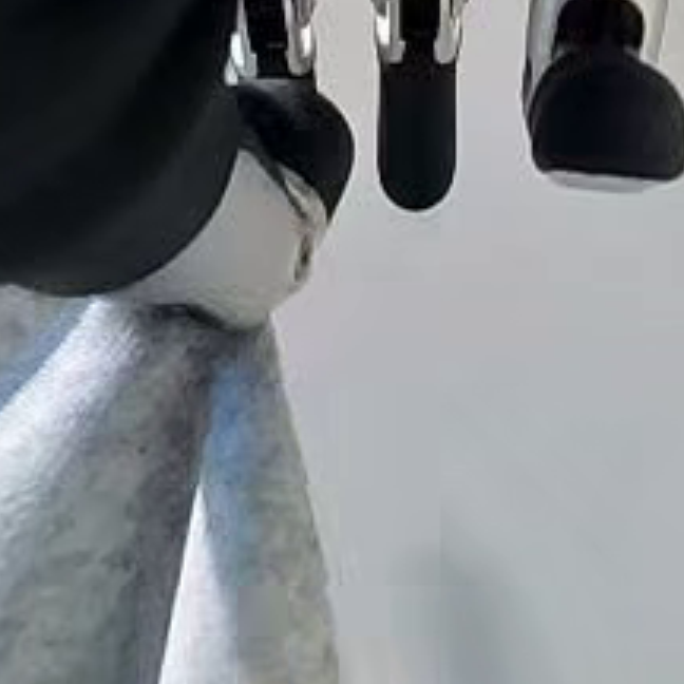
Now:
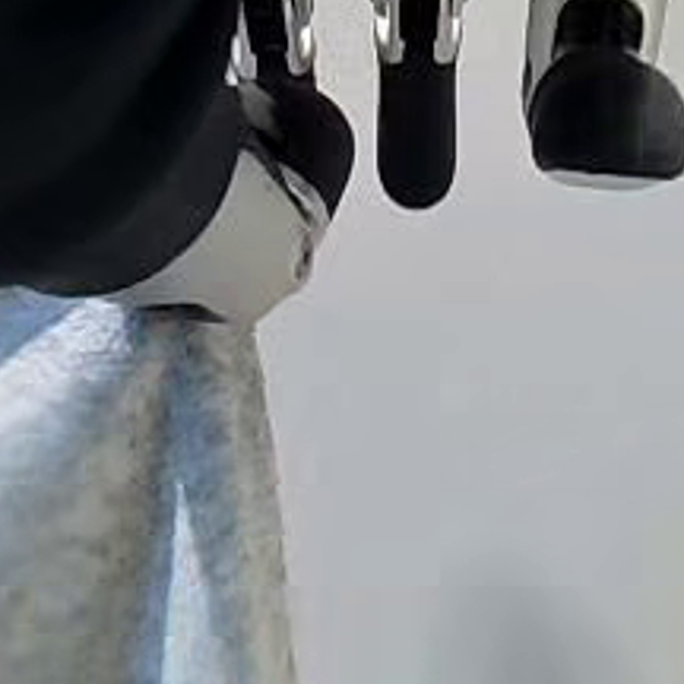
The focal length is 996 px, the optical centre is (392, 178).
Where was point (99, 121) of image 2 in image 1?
on the gripper
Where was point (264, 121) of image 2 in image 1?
on the gripper
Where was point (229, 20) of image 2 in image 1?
on the gripper
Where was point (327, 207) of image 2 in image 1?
on the gripper
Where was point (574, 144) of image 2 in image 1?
on the gripper
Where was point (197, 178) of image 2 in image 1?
on the gripper
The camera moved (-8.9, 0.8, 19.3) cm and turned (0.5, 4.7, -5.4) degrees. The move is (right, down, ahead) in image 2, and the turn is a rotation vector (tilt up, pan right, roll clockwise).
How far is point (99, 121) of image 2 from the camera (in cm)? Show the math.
Same point in image 1: it moves with the camera, so can't triangulate
Depth ≈ 7.2 cm
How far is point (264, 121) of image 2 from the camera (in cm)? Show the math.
Same point in image 1: it moves with the camera, so can't triangulate
Depth ≈ 14.7 cm
